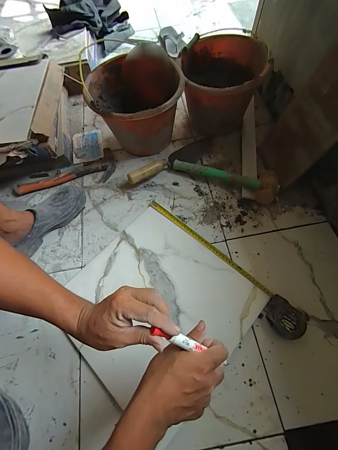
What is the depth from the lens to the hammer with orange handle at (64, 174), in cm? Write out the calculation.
Edges: (15, 195), (113, 155)
Real size across the line of sight ≈ 35.0 cm
Apparent size = √((113 − 15)² + (195 − 155)²) = 106 px
Focal length ≈ 200 px
Distance from the camera = focal length × real size / apparent size = 200 × 35.0 / 106 = 66.0 cm
